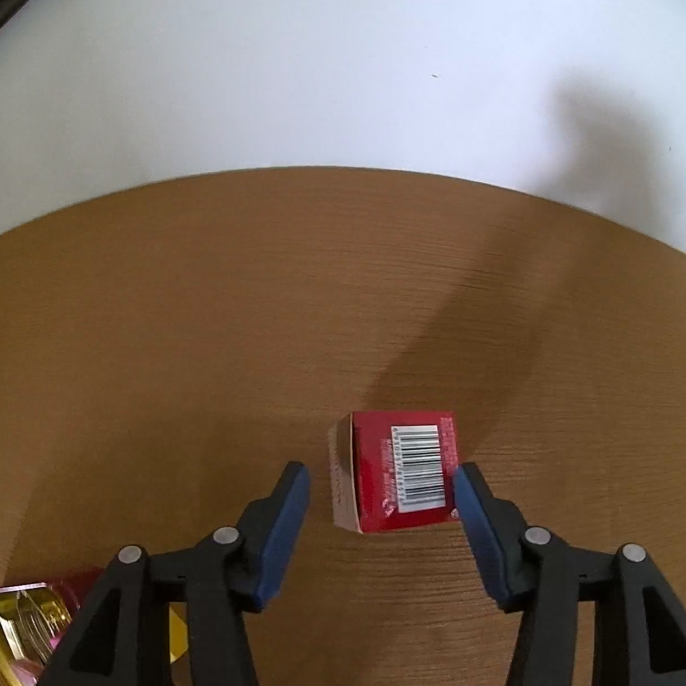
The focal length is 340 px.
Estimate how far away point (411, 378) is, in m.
0.156
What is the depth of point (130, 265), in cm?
15.7
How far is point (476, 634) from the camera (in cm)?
12.3
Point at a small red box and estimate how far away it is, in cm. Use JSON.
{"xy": [394, 463], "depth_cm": 10.4}
